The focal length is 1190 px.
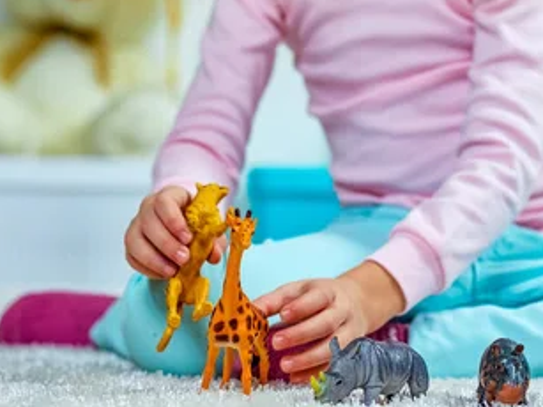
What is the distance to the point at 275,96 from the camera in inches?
86.1

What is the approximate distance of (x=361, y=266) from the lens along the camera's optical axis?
0.86 meters

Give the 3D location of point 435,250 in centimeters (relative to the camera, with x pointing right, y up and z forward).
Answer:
(12, -3, 87)

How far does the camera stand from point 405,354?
2.38ft

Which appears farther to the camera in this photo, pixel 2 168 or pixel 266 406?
pixel 2 168

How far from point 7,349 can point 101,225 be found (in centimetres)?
88

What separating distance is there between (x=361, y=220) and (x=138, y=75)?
1144mm

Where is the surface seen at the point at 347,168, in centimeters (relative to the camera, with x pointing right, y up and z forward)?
(7, 3, 108)

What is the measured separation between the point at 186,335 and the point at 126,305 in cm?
11

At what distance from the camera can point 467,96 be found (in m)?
1.02

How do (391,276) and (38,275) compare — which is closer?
(391,276)

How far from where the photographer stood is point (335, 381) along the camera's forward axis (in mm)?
690

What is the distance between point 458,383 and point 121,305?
0.33m

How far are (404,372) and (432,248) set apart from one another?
176mm

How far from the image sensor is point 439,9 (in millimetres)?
1031

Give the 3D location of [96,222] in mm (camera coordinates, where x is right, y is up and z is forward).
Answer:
(-286, -31, 1967)

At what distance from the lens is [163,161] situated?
3.36 feet

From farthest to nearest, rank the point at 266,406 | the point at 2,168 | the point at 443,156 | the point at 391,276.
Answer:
1. the point at 2,168
2. the point at 443,156
3. the point at 391,276
4. the point at 266,406

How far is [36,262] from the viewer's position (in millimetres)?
2006

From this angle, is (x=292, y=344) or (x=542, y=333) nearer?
(x=292, y=344)

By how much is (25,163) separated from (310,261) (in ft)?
3.66

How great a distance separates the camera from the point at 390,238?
2.95ft

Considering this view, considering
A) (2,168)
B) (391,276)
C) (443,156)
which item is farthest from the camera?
(2,168)
